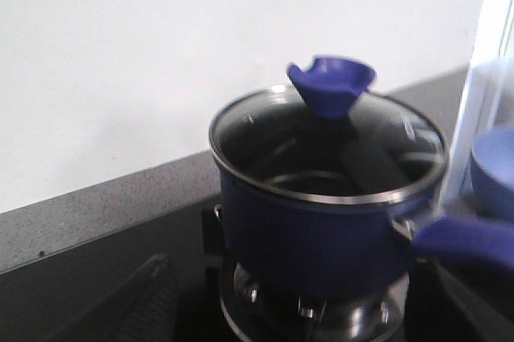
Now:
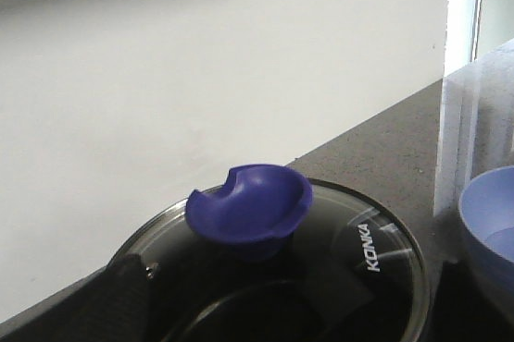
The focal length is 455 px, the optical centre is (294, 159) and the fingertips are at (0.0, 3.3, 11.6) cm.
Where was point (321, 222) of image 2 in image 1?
[373, 112]
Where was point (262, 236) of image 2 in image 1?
[342, 87]
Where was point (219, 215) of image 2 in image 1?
[310, 77]
